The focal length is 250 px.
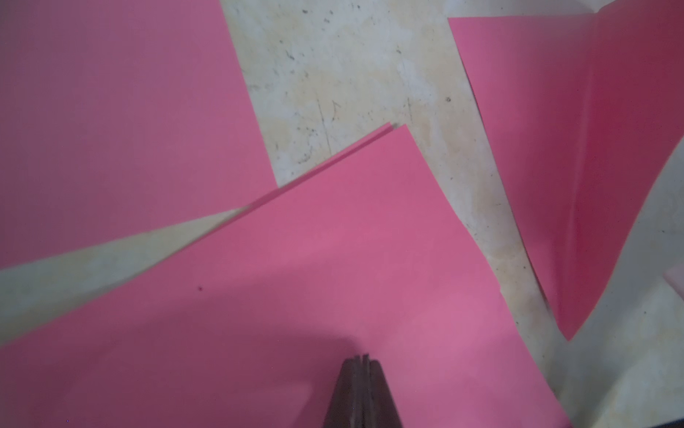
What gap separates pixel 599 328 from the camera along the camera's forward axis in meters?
0.157

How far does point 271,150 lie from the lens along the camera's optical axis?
0.092 m

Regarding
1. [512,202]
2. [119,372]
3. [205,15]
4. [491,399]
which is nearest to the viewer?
[119,372]

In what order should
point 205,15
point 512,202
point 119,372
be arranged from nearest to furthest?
point 119,372, point 205,15, point 512,202

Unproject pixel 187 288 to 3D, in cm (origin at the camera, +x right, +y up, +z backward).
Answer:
(-4.6, -2.1, -7.4)

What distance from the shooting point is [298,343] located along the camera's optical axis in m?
0.084

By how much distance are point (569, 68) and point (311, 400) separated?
10.04 inches

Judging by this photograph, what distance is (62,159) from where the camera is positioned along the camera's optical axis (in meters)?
0.070

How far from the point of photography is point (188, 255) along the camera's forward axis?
7.6cm

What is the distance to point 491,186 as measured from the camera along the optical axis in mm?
134

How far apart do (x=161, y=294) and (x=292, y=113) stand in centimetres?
7.1

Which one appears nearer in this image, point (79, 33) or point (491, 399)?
point (79, 33)

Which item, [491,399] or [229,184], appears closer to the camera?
[229,184]

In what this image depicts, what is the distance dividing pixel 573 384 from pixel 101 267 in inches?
9.23

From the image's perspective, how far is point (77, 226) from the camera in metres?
0.069

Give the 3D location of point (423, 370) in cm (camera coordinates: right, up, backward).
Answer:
(3.4, -6.2, -10.0)

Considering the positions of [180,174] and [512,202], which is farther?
[512,202]

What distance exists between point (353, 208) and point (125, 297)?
0.245ft

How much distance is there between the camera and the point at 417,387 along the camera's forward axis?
0.098 metres

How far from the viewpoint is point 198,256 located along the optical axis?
7.7 centimetres

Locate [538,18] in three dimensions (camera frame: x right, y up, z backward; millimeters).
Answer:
(137, 127, -171)

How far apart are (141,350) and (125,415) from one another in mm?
16
